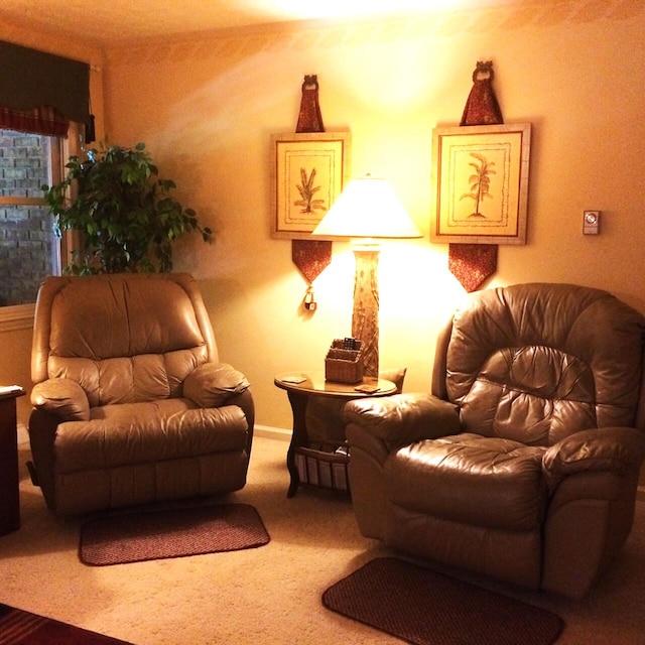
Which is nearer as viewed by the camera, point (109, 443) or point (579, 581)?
point (579, 581)

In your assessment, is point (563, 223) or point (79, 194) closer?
point (563, 223)

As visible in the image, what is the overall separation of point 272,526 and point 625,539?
1381 millimetres

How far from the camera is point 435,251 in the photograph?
3.79 metres

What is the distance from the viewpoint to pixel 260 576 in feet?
8.96

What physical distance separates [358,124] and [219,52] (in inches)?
38.2

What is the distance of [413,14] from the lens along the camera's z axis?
145 inches

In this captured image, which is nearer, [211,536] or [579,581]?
[579,581]

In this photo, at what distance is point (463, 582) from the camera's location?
2.70 metres

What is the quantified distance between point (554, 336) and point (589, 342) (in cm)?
15

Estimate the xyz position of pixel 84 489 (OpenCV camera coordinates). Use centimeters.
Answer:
(-96, 67, 303)

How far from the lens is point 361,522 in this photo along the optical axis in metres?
2.94

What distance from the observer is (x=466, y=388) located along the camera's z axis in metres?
3.28

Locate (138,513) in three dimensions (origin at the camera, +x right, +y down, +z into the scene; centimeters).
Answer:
(-80, 83, 327)

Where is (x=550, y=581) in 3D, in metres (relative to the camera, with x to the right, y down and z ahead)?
(0.76, 0.86, 2.50)

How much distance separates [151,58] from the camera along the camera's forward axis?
4.46 meters

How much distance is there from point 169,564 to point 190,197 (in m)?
2.33

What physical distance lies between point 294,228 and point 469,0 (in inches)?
56.0

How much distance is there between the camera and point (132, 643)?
7.55 ft

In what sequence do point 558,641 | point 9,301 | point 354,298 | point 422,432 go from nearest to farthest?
point 558,641, point 422,432, point 354,298, point 9,301

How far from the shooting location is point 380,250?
140 inches

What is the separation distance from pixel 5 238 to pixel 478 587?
3.16 m

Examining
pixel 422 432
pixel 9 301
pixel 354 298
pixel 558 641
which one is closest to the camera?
pixel 558 641
